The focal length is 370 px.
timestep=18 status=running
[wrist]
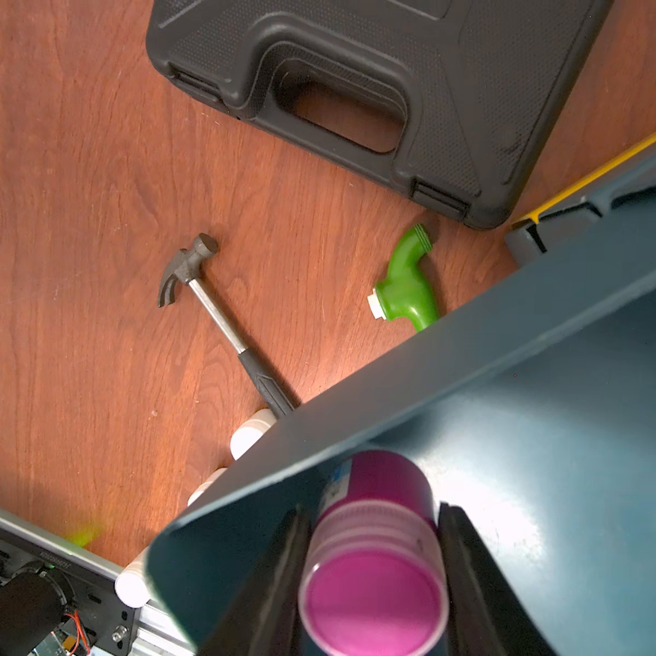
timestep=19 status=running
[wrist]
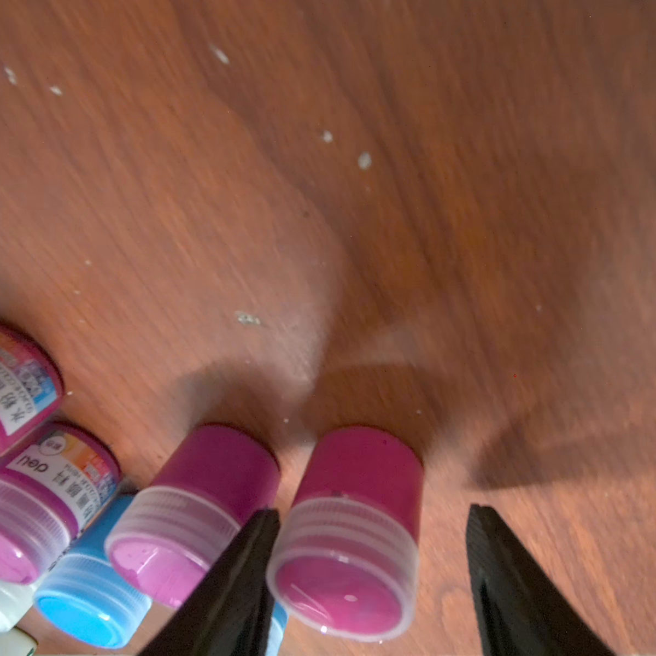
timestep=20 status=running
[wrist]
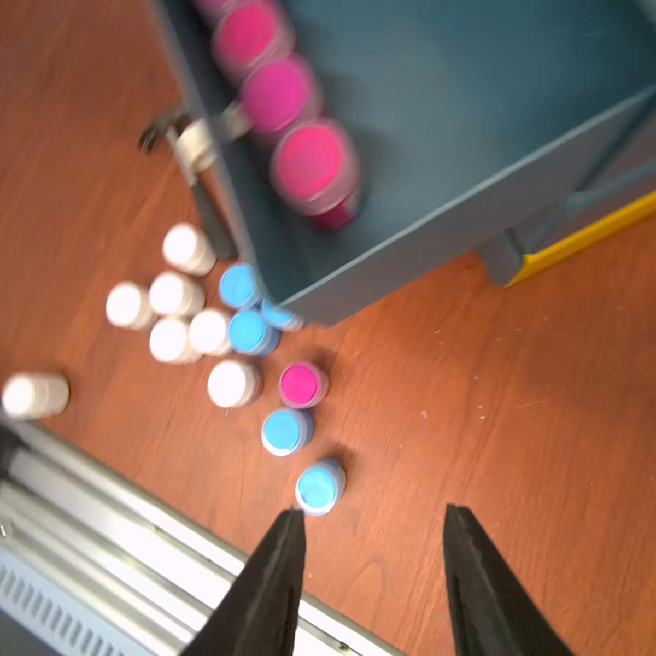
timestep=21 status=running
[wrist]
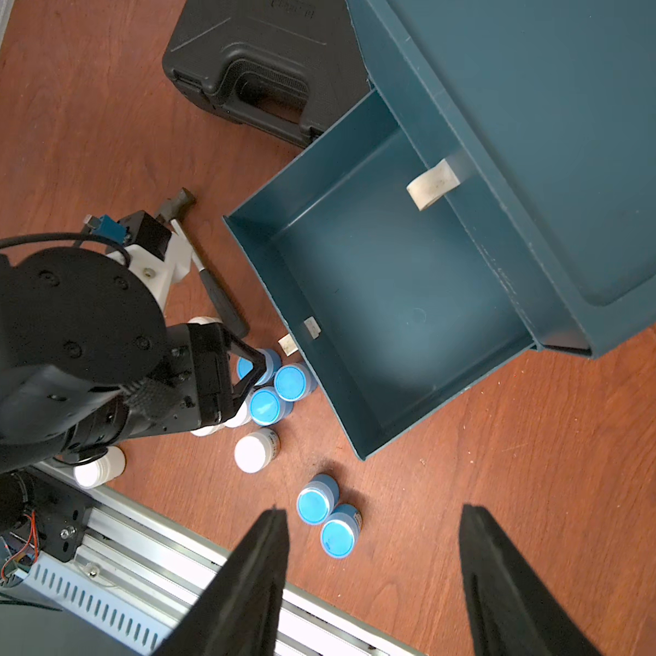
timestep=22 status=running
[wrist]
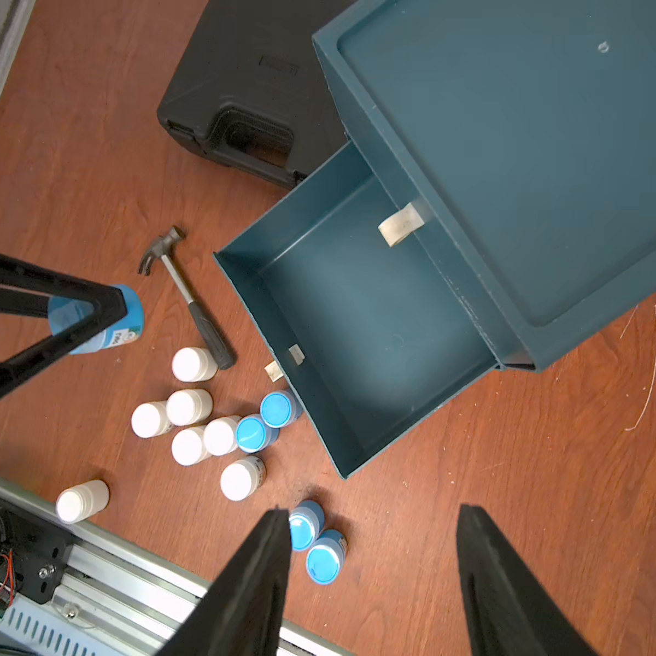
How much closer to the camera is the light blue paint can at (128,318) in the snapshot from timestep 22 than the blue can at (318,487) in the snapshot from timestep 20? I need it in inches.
2.2 in.
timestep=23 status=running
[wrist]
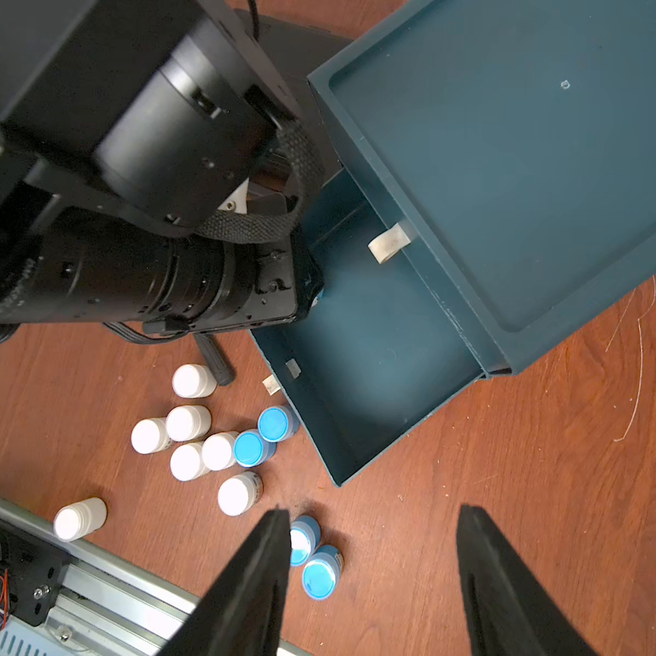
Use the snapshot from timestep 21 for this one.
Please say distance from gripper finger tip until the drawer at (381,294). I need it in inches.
Roughly 9.9 in.
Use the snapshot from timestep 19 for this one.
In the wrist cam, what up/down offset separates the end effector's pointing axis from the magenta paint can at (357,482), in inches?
Up 0.9 in.
